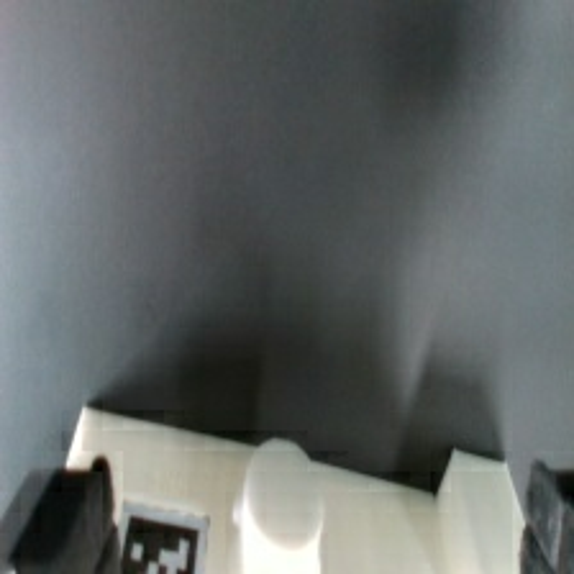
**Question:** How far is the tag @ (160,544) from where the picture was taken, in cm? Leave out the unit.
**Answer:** 11.3

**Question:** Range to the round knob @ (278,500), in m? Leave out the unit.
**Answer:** 0.097

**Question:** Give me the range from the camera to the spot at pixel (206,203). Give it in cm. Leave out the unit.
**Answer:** 10.5

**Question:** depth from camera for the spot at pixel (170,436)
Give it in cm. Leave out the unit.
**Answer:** 13.0

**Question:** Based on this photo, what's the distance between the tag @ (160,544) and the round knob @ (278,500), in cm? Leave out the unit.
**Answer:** 3.9

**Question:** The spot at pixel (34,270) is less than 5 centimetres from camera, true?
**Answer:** Nope

